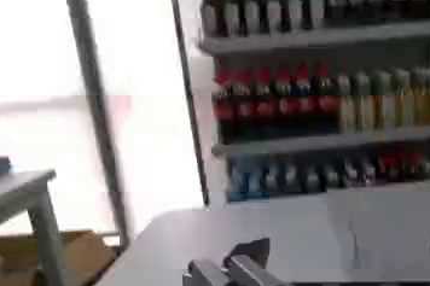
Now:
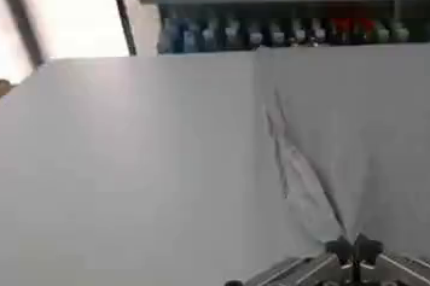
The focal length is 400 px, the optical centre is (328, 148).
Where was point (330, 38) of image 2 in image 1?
[380, 174]
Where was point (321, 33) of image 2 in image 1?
[371, 170]
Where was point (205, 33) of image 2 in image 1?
[268, 178]
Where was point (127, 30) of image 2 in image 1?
[203, 181]
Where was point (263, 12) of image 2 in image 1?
[318, 156]
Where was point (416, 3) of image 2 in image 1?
out of view
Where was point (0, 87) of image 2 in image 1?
[86, 237]
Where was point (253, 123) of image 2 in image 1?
[333, 258]
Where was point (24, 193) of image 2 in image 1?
out of view
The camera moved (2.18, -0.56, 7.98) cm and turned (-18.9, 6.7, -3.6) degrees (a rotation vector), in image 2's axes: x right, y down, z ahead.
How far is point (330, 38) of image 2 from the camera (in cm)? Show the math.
In image 1: (380, 174)
Lens distortion: small
With the camera's turn undone = (380, 174) rotated by (18.9, -6.7, 3.6) degrees = (336, 42)
Parallax in x = 336 - 330 = 6 px, too small to triangulate
Estimated depth ~ 134.1 cm
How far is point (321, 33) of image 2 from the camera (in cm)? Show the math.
In image 1: (371, 170)
Lens distortion: small
With the camera's turn undone = (371, 170) rotated by (18.9, -6.7, 3.6) degrees = (327, 37)
Parallax in x = 327 - 321 = 6 px, too small to triangulate
Estimated depth ~ 132.5 cm
